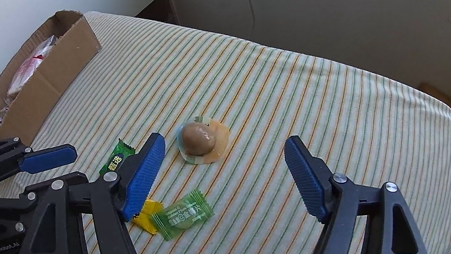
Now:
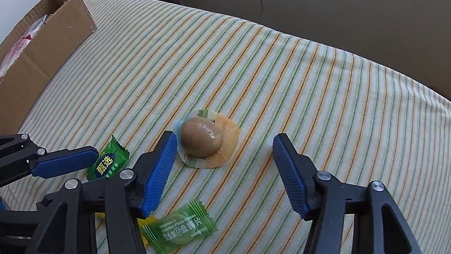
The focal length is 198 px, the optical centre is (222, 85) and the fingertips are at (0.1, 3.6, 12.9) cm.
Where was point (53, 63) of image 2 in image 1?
[63, 80]
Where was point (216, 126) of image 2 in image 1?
[210, 129]
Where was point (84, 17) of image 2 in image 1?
[90, 38]
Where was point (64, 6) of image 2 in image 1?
[72, 29]
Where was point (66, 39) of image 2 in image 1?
[75, 58]
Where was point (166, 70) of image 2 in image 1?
[167, 85]
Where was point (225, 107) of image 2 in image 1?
[217, 113]
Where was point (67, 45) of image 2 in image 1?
[76, 63]
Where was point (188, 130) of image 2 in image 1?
[188, 133]
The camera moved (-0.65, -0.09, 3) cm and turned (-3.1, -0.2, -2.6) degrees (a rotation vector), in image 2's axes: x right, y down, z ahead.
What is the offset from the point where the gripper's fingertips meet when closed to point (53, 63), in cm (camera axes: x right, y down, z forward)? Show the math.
Same point in image 1: (63, 80)
Lens distortion: too large to triangulate
Estimated depth ~ 17.7 cm
Right of the camera ~ -20.9 cm
Down from the camera ~ -2.8 cm
Offset = (right, down, depth) - fingertips = (-20.9, -2.8, 17.7) - (0.1, 3.6, 12.9) = (-21.0, -6.4, 4.8) cm
Would closing now pinch that exact spot? no
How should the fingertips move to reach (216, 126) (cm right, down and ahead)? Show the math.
Same point in image 1: (210, 129)
Lens distortion: too large to triangulate
Estimated depth ~ 12.6 cm
Right of the camera = (x - centre x) * depth / focal length = (216 - 222) * 12.6 / 198 = -0.4 cm
Down from the camera = (y - centre y) * depth / focal length = (126 - 85) * 12.6 / 198 = 2.6 cm
Offset = (right, down, depth) - fingertips = (-0.4, 2.6, 12.6) - (0.1, 3.6, 12.9) = (-0.5, -1.0, -0.3) cm
Would closing now pinch that exact spot? maybe
